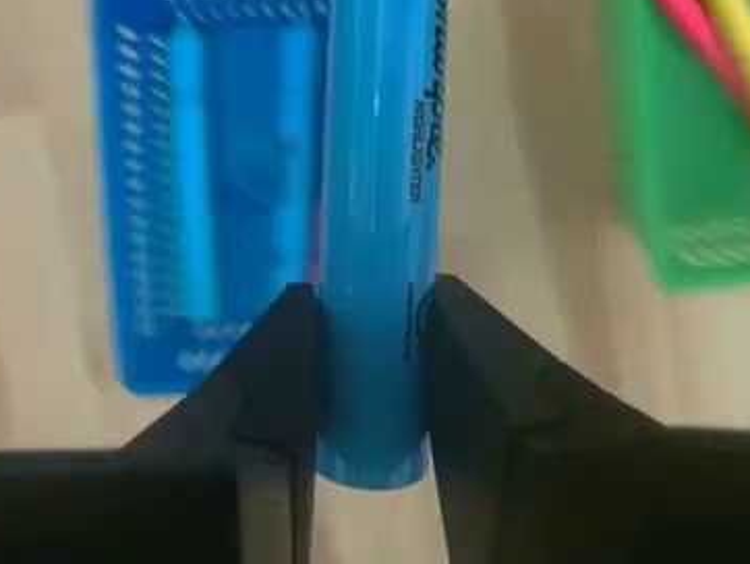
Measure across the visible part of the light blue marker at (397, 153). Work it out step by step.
Physical size ≈ 1.6 cm
Edge pixels: (325, 150), (441, 155)
Size in pixels = √((441 - 325)² + (155 - 150)²) = 116 px
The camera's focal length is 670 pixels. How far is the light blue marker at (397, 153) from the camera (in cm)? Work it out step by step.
Depth = focal length × physical size / size in pixels = 670 × 1.6 / 116 = 9.2 cm
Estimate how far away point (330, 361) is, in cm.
9.2
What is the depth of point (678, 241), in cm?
25.5
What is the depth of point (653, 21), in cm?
27.2
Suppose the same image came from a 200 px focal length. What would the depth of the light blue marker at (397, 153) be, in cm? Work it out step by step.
Depth = focal length × physical size / size in pixels = 200 × 1.6 / 116 = 2.8 cm
